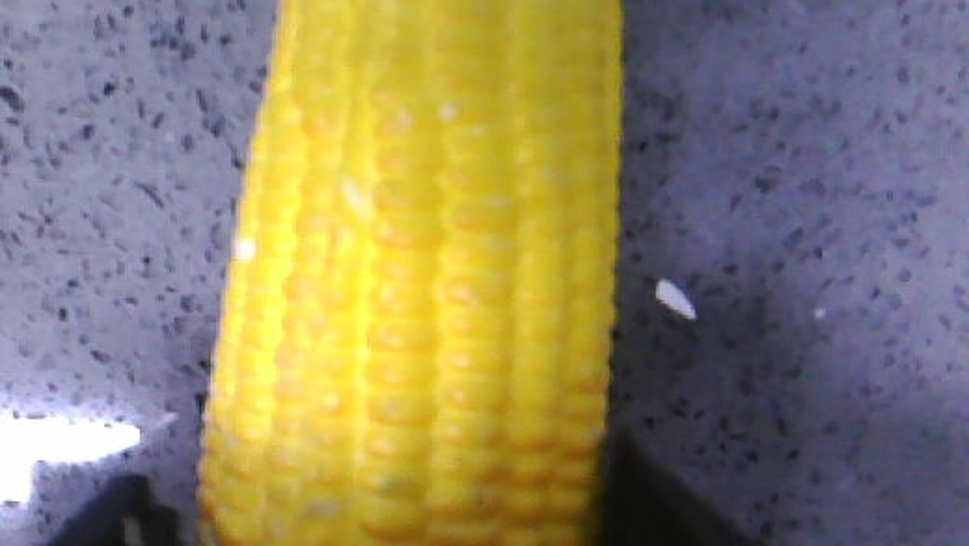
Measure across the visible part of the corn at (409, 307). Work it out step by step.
Physical span ≈ 4.8 cm
Edge pixels: (225, 295), (610, 321)
Apparent span = √((610 - 225)² + (321 - 295)²) = 386 px
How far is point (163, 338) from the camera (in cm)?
14.5
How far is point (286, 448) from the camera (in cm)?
10.4
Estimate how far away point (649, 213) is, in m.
0.148
